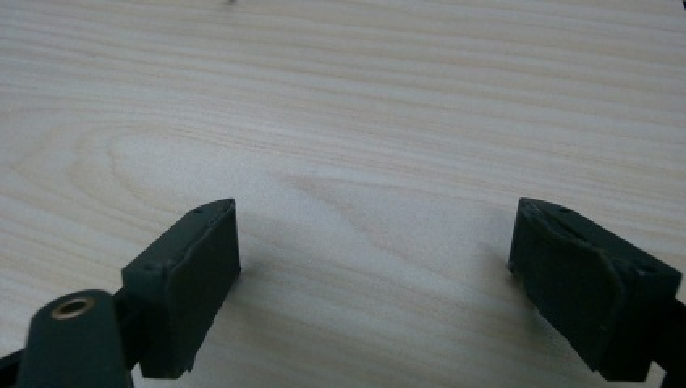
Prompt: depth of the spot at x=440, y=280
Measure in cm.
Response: about 10.3 cm

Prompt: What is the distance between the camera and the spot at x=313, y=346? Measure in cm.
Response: about 9.5 cm

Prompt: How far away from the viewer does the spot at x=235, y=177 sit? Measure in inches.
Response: about 4.8 in

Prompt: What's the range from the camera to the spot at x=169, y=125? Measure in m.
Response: about 0.134 m

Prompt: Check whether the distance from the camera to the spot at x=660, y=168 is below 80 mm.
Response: no

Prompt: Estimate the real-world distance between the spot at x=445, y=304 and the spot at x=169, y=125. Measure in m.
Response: about 0.117 m

